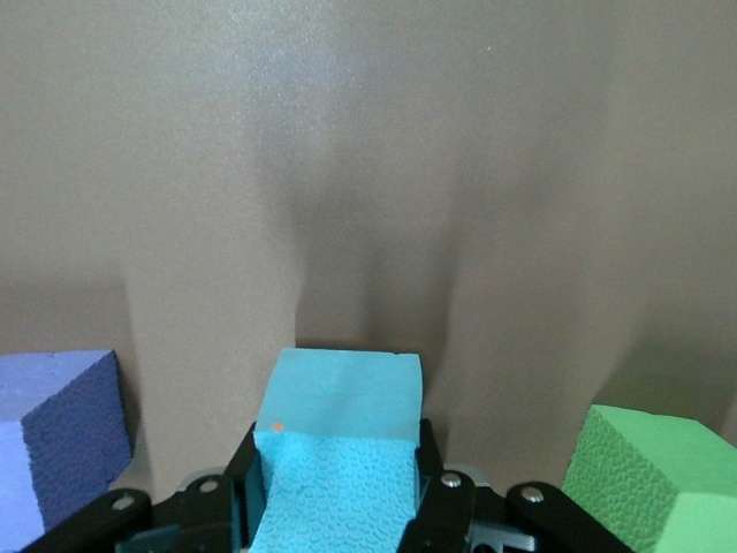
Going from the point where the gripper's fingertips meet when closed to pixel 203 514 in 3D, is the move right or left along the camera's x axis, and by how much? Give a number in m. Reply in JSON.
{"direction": "left", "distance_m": 0.027}

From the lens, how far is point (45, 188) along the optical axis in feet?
0.611

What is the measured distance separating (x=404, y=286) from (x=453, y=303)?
0.024 meters

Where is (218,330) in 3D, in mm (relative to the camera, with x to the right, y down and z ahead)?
(-70, 24, 205)

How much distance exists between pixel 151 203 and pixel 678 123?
8.96 inches

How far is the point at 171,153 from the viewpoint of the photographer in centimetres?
18.4

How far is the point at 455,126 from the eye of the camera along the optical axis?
7.29 inches

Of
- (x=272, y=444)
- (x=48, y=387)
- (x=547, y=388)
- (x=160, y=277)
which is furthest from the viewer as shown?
(x=547, y=388)

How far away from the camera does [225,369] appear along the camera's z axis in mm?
209

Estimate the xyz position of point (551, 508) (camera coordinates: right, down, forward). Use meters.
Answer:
(0.041, 0.053, 0.101)

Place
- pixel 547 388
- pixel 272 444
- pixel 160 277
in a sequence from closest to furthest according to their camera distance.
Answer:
pixel 272 444 < pixel 160 277 < pixel 547 388

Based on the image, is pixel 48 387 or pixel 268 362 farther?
pixel 268 362

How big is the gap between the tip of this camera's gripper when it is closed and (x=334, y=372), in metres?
0.025

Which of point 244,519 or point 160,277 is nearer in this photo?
point 244,519

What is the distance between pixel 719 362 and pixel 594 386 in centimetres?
6.3

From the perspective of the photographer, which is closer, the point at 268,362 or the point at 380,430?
the point at 380,430

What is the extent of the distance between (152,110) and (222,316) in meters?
0.091

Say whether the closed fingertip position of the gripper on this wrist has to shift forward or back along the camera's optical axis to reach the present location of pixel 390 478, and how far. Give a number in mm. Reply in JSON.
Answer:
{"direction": "back", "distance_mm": 28}

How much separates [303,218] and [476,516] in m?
0.132

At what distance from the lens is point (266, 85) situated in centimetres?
17.9

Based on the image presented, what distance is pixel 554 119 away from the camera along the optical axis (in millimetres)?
186

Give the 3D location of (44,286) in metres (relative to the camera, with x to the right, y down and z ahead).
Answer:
(-0.146, 0.004, 0.198)

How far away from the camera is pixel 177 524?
0.310ft

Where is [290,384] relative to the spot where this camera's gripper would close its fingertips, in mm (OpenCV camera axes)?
(-18, -21, -3)

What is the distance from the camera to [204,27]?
0.172 metres

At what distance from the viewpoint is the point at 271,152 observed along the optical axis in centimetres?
18.6

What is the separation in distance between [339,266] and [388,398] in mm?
68
